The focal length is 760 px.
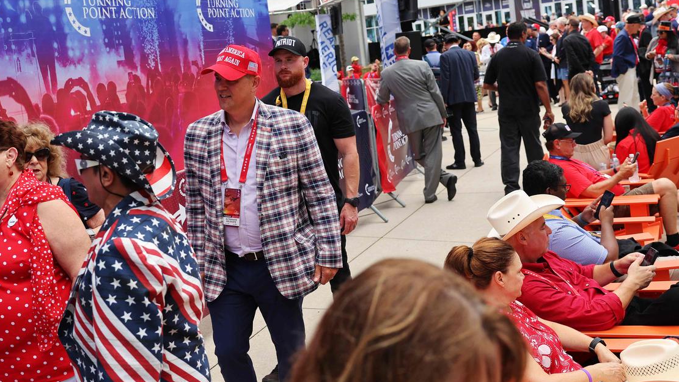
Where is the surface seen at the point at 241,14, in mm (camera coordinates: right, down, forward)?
(-913, -1643, 7112)

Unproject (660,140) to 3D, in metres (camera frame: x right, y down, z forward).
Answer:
(3.18, -0.50, 7.61)

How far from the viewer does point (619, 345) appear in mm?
3848

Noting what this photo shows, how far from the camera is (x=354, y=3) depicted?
1888 inches

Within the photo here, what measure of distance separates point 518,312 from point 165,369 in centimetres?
173

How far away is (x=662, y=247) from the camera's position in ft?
18.2

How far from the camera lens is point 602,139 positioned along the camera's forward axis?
8158 millimetres

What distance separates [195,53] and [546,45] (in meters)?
16.0

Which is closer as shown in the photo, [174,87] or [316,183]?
[316,183]

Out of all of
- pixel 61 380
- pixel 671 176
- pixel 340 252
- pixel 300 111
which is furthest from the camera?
pixel 671 176

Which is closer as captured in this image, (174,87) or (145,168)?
(145,168)

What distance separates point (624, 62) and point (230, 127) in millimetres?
11681

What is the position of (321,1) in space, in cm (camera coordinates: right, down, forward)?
(-46, -495, 1993)

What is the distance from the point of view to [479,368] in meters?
1.00

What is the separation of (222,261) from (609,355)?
1914 millimetres

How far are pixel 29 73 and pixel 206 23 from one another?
6.84 feet

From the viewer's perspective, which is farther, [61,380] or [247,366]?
[247,366]

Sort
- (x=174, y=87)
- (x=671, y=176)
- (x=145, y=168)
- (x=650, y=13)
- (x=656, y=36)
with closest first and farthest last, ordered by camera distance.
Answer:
1. (x=145, y=168)
2. (x=174, y=87)
3. (x=671, y=176)
4. (x=656, y=36)
5. (x=650, y=13)

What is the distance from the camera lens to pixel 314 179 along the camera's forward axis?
3.80 m

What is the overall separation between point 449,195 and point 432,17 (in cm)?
6463

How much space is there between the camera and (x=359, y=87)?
9306 mm

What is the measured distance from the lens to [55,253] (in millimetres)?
3067

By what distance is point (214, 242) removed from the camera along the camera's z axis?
371 cm
